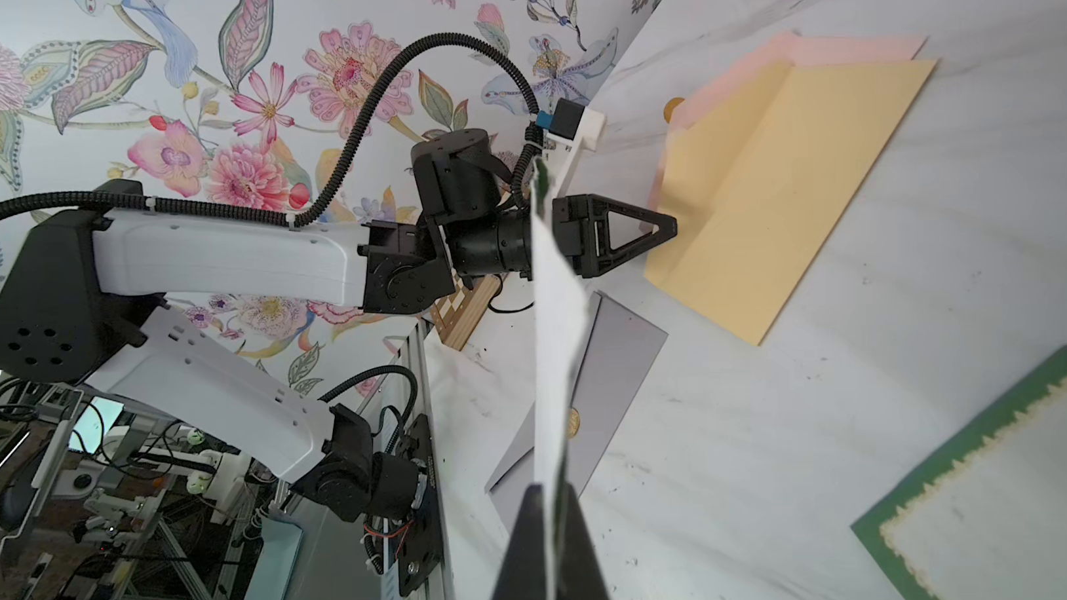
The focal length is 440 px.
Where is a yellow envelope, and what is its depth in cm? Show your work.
Position in the image: (769, 164)
Endpoints: (678, 299), (824, 66)
Apparent size = √((824 - 678)² + (299 - 66)²) = 275 px
Physical size ≈ 22.0 cm
Depth = focal length · physical size / apparent size = 440 · 22.0 / 275 = 35.2 cm
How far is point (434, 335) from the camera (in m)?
0.743
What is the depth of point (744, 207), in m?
0.370
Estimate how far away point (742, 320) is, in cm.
32.4
